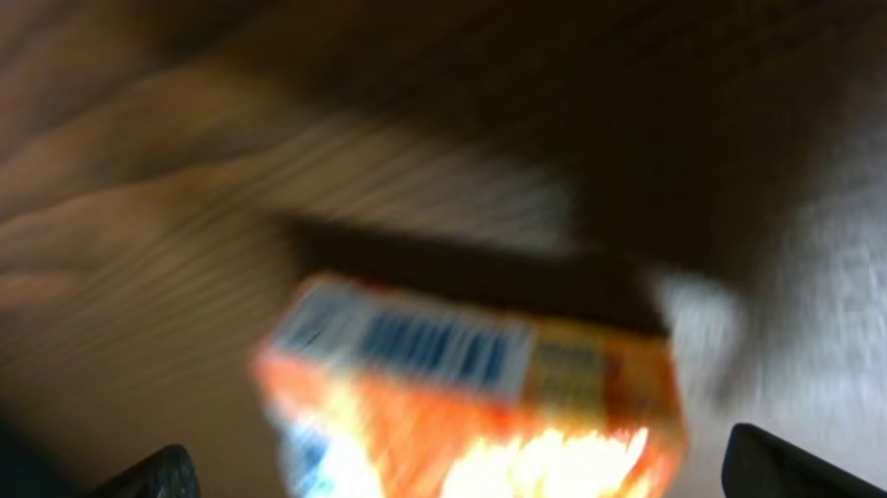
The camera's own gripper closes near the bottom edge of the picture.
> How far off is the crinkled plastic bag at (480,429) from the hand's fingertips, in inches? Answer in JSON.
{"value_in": 0.6}
